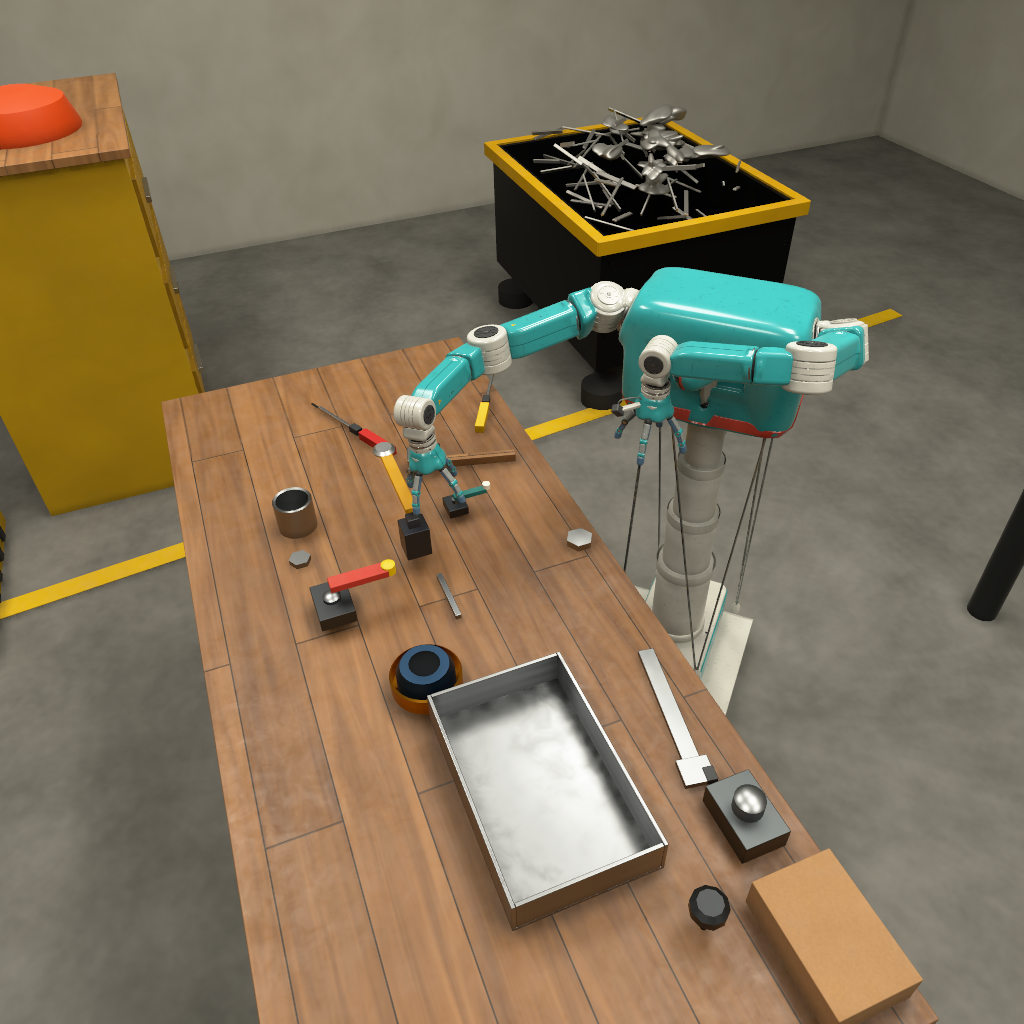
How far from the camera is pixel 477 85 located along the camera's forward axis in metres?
5.388

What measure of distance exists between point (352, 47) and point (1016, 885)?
5.129 m

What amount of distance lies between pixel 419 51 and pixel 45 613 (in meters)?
3.904

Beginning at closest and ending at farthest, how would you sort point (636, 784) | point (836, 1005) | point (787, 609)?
point (836, 1005) < point (636, 784) < point (787, 609)

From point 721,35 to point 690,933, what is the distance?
19.672 feet

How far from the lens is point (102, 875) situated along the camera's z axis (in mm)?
2381

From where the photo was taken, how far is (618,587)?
6.417ft

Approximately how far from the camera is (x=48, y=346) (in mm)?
3110

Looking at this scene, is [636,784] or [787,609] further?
[787,609]

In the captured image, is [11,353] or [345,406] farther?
[11,353]

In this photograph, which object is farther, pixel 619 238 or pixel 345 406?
pixel 619 238

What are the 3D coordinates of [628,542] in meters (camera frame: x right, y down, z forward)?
(0.329, 0.086, 2.413)

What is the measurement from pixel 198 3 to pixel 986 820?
203.95 inches

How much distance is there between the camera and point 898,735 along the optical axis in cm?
266.1

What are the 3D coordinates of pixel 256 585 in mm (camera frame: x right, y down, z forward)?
(-594, 171, 1987)

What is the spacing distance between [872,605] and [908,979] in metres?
1.976

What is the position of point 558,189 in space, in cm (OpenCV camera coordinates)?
(24.9, -172.6, 457.4)

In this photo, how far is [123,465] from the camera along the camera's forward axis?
351.3 cm

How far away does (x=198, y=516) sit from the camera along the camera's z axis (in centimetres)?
217.4

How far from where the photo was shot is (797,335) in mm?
1843

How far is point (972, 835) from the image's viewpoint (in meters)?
2.412

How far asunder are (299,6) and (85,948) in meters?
4.700

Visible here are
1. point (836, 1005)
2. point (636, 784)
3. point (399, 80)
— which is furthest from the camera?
point (399, 80)
